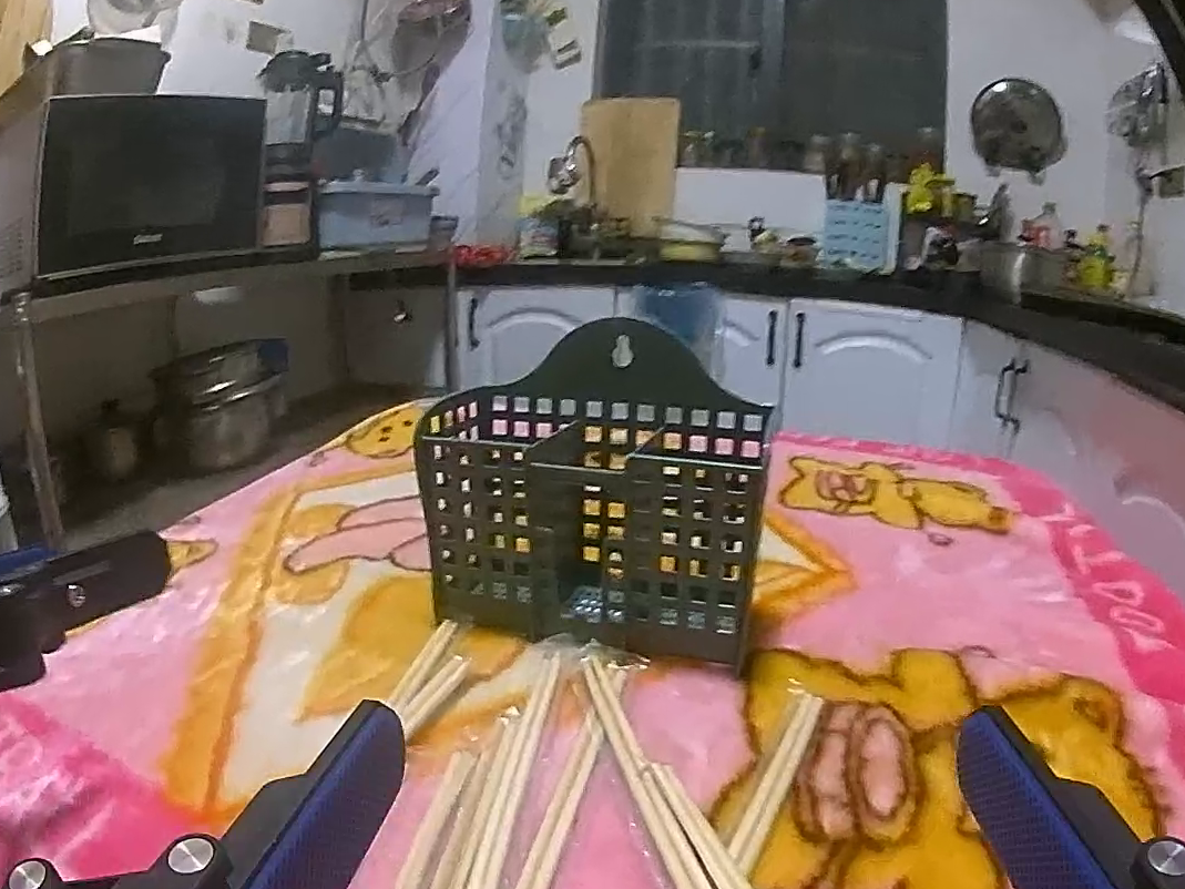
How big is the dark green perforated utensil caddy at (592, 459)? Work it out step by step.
Actual size ≈ 17.2 cm
Edge pixels: (570, 634), (610, 320)
Size in the image = √((610 - 570)² + (634 - 320)²) = 317 px
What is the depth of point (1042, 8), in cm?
146.2
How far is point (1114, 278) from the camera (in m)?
1.427
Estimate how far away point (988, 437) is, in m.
1.200
